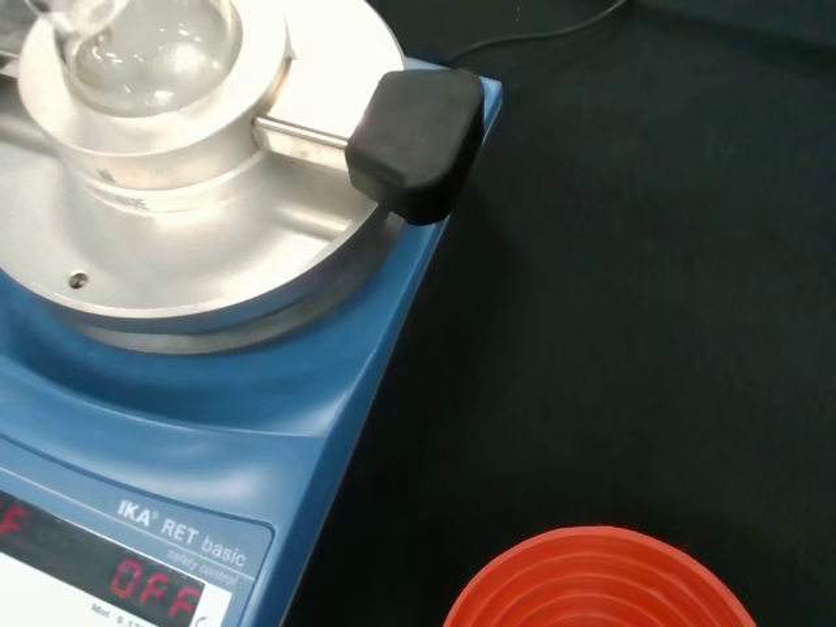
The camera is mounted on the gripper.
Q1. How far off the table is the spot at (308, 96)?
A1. 11.5 centimeters

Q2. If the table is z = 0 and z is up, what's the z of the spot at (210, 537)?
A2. 5.5 centimeters

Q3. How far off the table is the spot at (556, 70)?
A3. 0.0 centimeters

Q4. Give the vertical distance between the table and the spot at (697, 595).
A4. 4.4 centimeters

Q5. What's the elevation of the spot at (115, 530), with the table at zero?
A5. 5.3 centimeters

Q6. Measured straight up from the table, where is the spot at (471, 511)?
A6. 0.0 centimeters

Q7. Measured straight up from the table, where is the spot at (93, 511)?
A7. 5.4 centimeters

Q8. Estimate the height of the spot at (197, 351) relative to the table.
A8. 6.9 centimeters

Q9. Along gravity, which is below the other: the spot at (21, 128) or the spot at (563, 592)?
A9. The spot at (563, 592)

